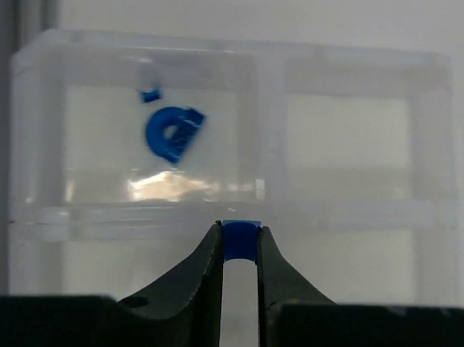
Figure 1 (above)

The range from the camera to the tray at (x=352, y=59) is 0.254 m.
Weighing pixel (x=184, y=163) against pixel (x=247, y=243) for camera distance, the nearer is pixel (x=247, y=243).
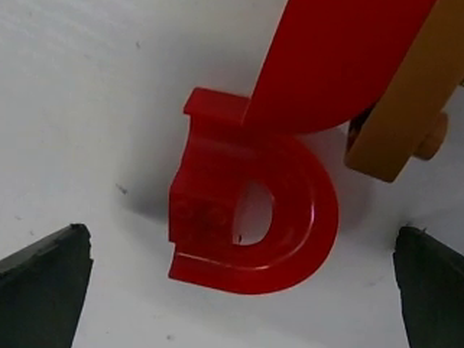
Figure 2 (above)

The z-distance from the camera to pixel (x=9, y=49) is 0.138 m.
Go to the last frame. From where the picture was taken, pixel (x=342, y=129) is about 0.129 m away.
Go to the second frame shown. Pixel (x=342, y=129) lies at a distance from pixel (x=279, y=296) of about 0.066 m.
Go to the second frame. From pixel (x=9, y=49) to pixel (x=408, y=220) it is 0.107 m.
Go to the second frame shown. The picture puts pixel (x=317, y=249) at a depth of 0.137 m.
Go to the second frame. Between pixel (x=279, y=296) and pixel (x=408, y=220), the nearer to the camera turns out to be pixel (x=408, y=220).
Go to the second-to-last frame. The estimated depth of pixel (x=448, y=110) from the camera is 0.344 m.
